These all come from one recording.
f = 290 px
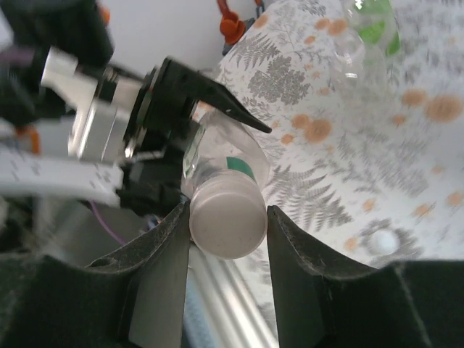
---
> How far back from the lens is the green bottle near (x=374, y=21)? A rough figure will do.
That's 38cm.
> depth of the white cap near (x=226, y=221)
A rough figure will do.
Roughly 14cm.
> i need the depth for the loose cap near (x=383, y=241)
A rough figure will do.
I'd estimate 36cm.
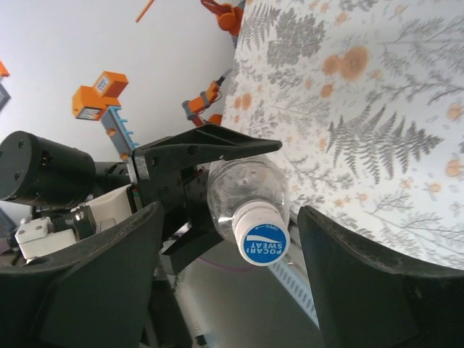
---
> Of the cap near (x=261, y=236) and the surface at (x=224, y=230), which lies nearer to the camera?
The cap near (x=261, y=236) is nearer the lens.
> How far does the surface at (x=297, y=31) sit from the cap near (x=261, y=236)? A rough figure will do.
Best guess: 46cm.
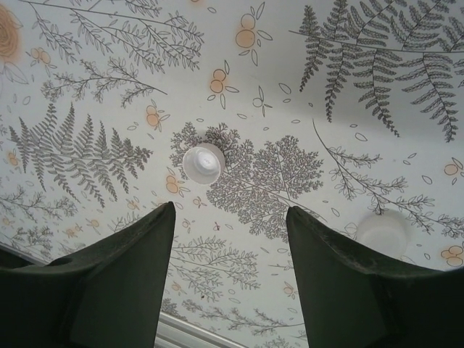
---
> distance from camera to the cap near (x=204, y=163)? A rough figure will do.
It's roughly 22cm from the lens.
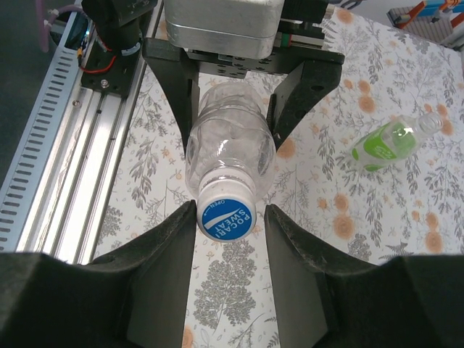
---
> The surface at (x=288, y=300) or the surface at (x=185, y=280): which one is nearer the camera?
The surface at (x=288, y=300) is closer to the camera.
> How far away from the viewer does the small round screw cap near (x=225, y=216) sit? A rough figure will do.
Somewhere near 14cm.
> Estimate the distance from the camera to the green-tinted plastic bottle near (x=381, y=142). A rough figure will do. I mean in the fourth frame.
The green-tinted plastic bottle near (x=381, y=142) sits about 44cm away.
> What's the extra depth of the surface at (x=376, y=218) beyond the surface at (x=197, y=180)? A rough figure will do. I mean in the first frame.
My estimate is 19cm.
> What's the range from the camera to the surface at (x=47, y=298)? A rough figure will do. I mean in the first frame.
3cm.
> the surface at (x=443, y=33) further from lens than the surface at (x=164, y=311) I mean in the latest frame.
Yes.
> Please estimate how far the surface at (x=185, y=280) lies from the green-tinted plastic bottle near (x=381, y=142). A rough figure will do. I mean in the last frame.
~42cm
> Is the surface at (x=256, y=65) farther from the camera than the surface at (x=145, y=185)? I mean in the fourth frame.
No.
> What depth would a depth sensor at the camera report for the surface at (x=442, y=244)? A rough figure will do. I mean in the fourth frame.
Estimated at 53cm.
